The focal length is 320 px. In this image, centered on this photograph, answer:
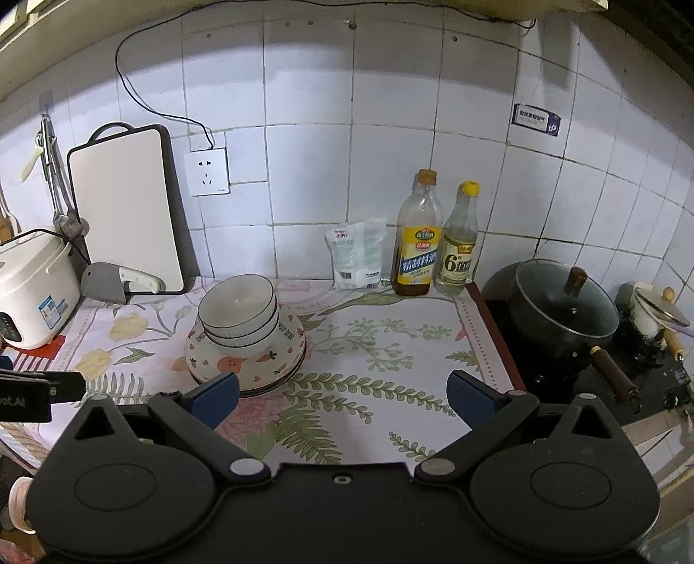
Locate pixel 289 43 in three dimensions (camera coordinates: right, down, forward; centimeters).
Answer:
(-9.0, -42.9, 40.4)

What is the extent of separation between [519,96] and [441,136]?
7.35 inches

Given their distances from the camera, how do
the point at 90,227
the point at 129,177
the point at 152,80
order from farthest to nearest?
the point at 90,227 → the point at 129,177 → the point at 152,80

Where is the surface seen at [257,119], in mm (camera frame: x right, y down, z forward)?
(-151, -321, 491)

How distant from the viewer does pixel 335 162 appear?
1.809 feet

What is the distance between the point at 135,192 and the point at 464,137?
646mm

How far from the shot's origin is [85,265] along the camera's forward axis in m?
0.609

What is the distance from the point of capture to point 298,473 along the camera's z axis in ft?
0.185

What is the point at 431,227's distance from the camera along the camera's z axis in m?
0.575

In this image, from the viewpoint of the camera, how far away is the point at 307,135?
51.5cm

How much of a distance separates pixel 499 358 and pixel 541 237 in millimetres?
335

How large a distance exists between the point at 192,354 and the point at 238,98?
44.1cm

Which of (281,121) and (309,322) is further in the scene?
(309,322)

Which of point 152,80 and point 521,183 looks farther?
point 521,183

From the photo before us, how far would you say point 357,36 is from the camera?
1.316 feet

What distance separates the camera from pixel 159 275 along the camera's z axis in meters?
0.623

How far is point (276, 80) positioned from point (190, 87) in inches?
6.30

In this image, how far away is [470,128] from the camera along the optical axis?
504mm

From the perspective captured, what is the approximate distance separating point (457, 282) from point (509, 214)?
0.193 metres

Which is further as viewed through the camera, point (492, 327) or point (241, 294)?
point (492, 327)

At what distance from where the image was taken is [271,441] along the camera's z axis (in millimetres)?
414

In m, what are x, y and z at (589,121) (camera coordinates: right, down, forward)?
(0.528, -0.388, 0.461)

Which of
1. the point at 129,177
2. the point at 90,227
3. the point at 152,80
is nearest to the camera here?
the point at 152,80
